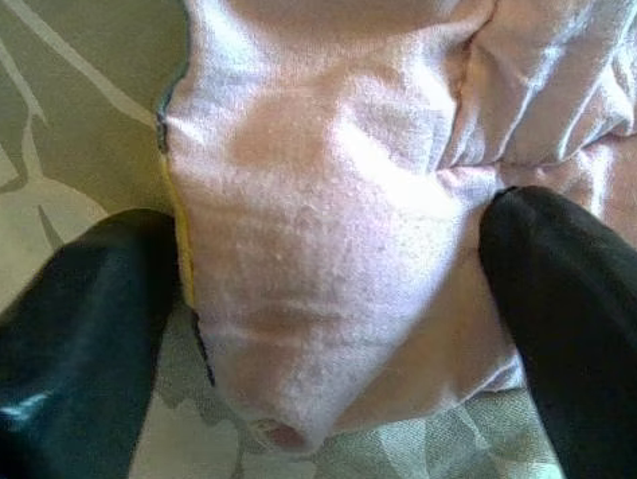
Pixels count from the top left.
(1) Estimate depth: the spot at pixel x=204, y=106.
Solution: 7.8 centimeters.
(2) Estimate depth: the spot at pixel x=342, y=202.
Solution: 7.7 centimeters.
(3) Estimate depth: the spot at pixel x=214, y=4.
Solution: 7.6 centimeters.
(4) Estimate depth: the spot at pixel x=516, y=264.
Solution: 8.9 centimeters.
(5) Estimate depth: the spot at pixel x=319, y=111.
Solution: 7.9 centimeters.
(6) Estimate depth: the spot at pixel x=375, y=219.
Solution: 7.9 centimeters.
